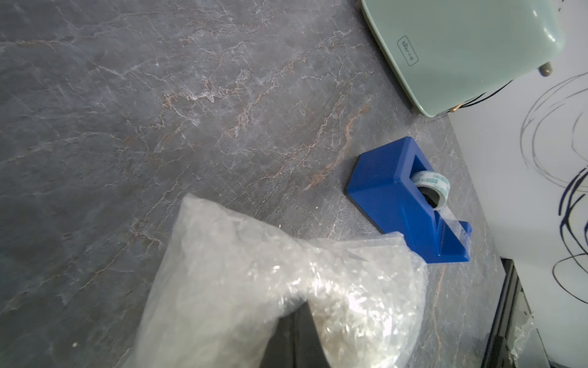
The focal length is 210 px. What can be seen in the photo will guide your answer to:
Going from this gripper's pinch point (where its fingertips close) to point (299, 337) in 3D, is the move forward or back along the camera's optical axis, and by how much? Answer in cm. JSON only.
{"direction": "back", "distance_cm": 2.8}

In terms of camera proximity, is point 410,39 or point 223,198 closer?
point 223,198

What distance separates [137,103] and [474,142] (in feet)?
2.051

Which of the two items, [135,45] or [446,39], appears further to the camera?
[446,39]

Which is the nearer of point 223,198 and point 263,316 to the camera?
point 263,316

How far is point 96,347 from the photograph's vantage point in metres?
0.110

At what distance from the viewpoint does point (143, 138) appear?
5.48 inches

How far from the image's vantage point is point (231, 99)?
180 millimetres

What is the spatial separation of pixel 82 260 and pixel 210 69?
15.2cm

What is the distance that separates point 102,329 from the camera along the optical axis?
0.368 ft

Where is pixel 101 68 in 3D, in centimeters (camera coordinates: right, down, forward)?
(-12.4, -7.1, 13.4)

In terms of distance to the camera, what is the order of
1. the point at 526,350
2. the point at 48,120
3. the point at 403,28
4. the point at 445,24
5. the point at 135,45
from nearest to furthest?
the point at 48,120, the point at 135,45, the point at 445,24, the point at 403,28, the point at 526,350

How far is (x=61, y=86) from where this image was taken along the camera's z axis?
0.399 feet

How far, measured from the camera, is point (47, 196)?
4.35 inches

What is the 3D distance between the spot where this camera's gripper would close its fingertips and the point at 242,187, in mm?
99

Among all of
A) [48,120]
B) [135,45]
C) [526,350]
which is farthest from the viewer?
[526,350]

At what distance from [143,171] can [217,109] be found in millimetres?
72

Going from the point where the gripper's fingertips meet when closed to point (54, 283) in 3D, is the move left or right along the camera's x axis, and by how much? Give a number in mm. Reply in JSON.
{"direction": "left", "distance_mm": 123}

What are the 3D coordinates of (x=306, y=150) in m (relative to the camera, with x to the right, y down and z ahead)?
(0.015, -0.034, 0.215)

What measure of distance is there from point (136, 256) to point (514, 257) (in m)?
0.733

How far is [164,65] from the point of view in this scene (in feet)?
0.508

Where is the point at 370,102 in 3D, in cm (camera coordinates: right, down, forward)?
(11.4, -11.2, 29.8)

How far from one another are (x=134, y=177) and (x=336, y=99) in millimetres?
221

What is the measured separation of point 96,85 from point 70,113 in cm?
2.3

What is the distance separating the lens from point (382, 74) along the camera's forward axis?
32.9 cm

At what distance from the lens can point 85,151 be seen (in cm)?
12.2

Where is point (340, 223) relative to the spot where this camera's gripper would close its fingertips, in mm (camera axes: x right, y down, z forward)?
(52, -12, 128)
